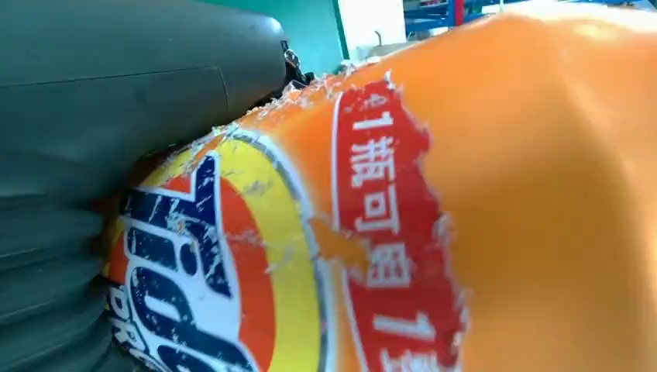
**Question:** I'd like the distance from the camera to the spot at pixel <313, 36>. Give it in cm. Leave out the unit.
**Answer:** 49.9

